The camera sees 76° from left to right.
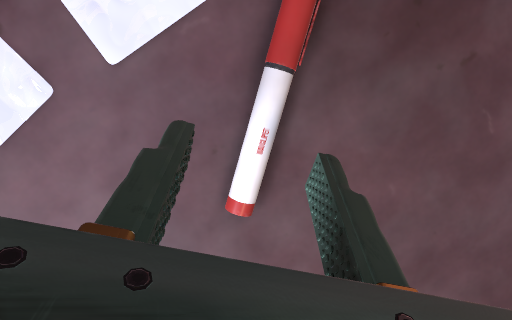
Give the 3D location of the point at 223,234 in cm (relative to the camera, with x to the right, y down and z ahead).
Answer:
(-2.1, 4.8, 21.3)

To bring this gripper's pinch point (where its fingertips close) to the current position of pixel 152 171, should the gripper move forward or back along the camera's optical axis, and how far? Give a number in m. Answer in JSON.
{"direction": "back", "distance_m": 0.048}

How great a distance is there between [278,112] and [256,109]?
1.2 centimetres

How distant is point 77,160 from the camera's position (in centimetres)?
19.5

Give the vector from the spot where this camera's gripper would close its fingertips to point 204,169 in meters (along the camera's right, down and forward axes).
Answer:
(-0.030, 0.007, 0.051)

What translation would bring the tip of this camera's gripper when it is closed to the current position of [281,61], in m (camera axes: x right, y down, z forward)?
(0.015, -0.051, 0.024)

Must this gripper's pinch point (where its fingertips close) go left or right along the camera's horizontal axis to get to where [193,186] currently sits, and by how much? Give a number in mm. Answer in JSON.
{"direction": "left", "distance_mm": 37}

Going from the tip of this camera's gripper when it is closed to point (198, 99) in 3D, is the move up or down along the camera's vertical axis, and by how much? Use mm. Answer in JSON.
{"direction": "up", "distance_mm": 34}

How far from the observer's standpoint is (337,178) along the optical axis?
0.436ft

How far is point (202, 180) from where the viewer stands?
205 millimetres

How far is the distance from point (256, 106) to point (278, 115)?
0.53 inches

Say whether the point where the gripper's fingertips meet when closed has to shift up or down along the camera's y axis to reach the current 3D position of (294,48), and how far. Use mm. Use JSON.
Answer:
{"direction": "up", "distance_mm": 58}

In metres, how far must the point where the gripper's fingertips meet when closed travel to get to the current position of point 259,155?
0.035

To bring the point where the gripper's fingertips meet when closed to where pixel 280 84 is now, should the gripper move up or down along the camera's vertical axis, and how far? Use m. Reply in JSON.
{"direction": "up", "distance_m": 0.040}

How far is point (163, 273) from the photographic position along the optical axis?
0.192 feet

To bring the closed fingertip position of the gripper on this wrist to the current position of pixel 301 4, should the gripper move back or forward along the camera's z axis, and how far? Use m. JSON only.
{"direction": "forward", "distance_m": 0.019}

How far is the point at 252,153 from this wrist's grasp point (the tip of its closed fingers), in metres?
0.034

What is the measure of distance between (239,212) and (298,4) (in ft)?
0.387

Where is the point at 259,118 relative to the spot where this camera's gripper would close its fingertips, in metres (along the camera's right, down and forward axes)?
(0.003, -0.022, 0.031)

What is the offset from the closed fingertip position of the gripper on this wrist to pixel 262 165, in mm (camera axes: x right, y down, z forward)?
(5, 5, 38)
